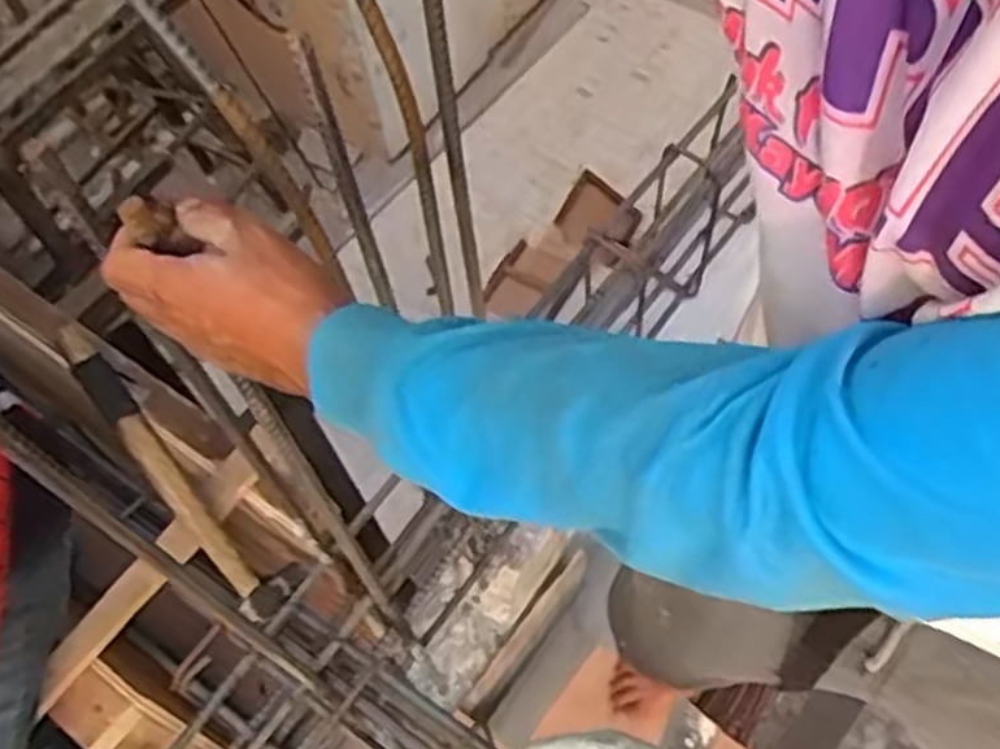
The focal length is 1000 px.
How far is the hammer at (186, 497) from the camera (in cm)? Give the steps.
Edges: (62, 351), (280, 608)
Real span across the view ~ 33.3 cm
Span in pixels = sqrt((280 - 62)**2 + (608 - 351)**2) = 337 px
Depth = focal length * real span / span in pixels = 1000 * 33.3 / 337 = 98.8 cm
